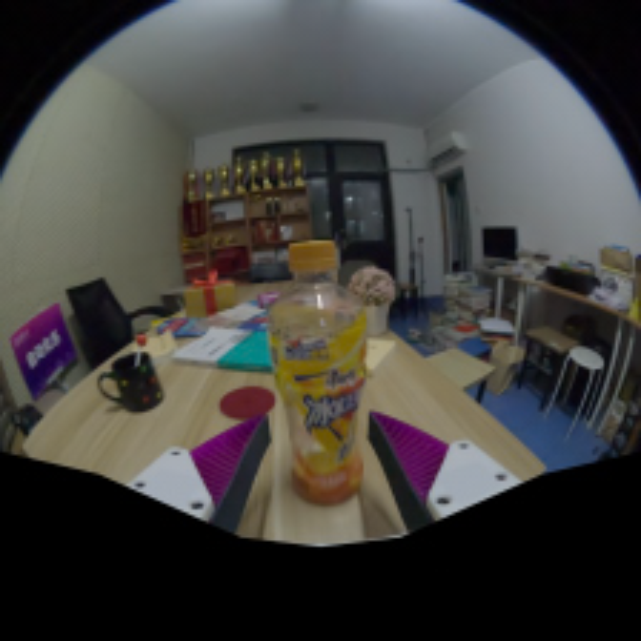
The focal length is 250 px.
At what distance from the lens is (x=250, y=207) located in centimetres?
306.2

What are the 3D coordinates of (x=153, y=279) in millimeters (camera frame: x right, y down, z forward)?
(-1892, -456, 2341)

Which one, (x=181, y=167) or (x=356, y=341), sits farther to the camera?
(x=181, y=167)

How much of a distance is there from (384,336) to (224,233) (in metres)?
3.147

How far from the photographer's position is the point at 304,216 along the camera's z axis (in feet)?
10.500

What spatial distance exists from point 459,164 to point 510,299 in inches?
75.70

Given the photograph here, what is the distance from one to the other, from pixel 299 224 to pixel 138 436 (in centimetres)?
330.3

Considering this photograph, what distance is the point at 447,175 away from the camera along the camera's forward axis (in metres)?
2.929

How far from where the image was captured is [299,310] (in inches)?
6.04

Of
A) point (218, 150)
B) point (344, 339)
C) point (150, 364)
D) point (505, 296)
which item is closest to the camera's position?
point (344, 339)

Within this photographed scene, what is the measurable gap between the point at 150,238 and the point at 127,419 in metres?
2.712

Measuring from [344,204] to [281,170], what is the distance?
1.053 m

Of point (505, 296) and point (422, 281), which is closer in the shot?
point (505, 296)

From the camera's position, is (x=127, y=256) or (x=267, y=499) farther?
(x=127, y=256)

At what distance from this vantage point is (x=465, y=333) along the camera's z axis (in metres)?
1.778

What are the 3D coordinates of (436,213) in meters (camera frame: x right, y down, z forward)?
(1.888, -1.730, 3.507)

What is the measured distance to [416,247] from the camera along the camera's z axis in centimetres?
366.2

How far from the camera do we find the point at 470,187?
2439mm

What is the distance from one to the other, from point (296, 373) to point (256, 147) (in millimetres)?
3971

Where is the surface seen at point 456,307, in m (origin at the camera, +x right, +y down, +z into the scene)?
(1.307, -0.113, 2.159)

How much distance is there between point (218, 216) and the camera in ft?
9.942

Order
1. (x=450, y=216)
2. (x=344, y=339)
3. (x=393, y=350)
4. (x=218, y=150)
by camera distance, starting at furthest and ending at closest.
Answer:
(x=450, y=216), (x=218, y=150), (x=393, y=350), (x=344, y=339)

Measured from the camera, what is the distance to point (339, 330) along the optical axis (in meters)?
0.147
